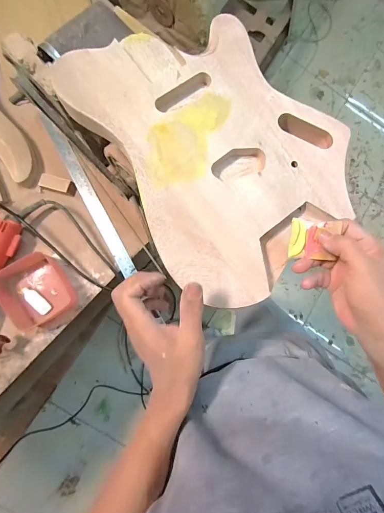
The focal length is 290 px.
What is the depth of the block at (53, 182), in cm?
64.1
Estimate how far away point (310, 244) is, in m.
0.33
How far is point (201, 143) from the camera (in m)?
0.36
